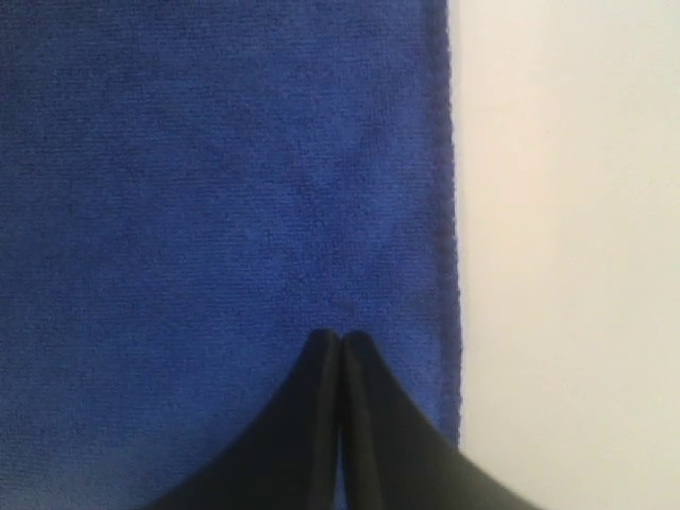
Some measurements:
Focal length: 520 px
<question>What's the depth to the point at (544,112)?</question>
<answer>14.1 cm or so.</answer>
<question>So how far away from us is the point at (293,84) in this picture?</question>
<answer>Its depth is about 13.8 cm.</answer>
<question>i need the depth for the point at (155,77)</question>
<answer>Around 13.9 cm.</answer>
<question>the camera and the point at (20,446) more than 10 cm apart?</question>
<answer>Yep.</answer>
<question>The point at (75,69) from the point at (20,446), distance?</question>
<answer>That's roughly 10.2 cm.</answer>
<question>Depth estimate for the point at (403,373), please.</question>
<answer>Somewhere near 13.5 cm.</answer>
